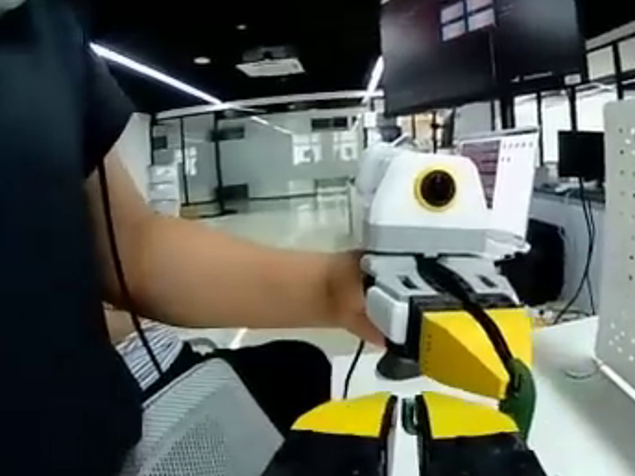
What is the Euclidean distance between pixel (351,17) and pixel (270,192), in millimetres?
3049 mm
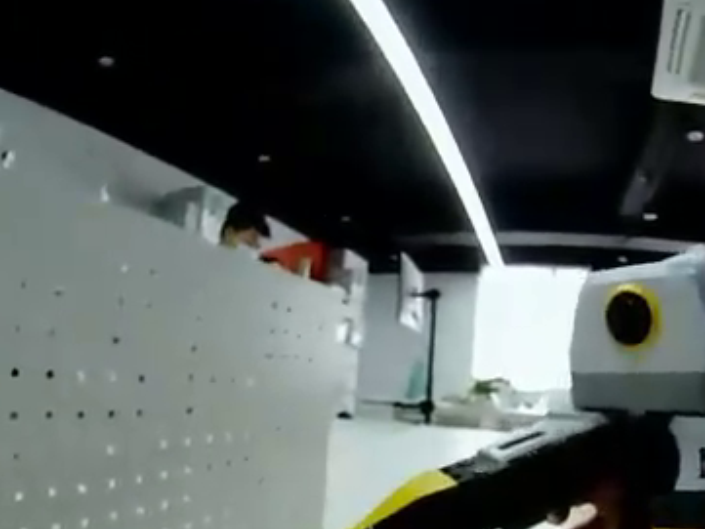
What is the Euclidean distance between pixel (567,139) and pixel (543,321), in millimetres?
2896 mm
